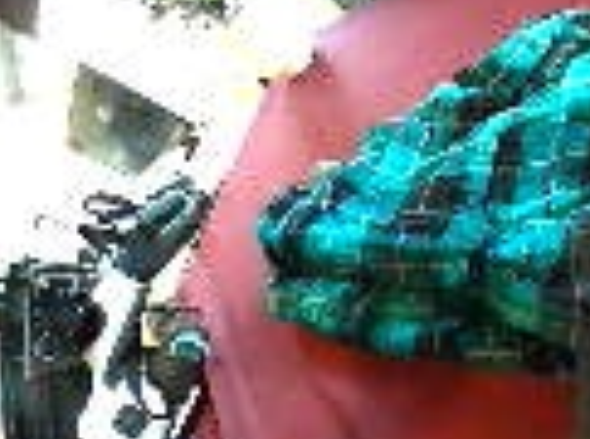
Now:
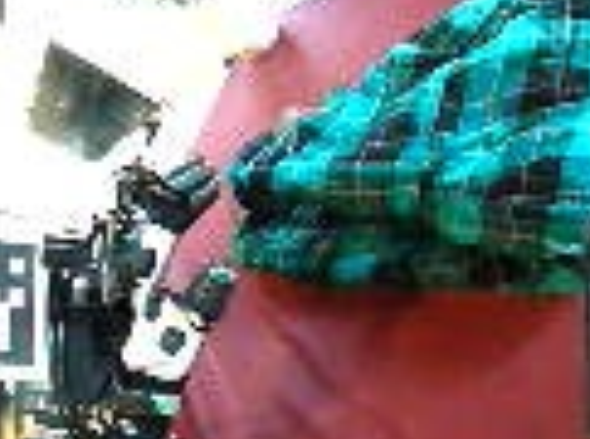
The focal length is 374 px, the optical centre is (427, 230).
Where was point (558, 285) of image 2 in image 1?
out of view
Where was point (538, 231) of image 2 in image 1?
out of view
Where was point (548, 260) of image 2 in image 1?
out of view
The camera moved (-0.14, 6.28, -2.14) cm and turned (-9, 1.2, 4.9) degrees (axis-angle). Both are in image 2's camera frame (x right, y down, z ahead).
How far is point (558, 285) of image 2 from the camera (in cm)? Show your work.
Same point in image 1: out of view, so can't triangulate
Estimated depth ≈ 25.1 cm
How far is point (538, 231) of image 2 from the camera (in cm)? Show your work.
Same point in image 1: out of view, so can't triangulate
Estimated depth ≈ 24.6 cm
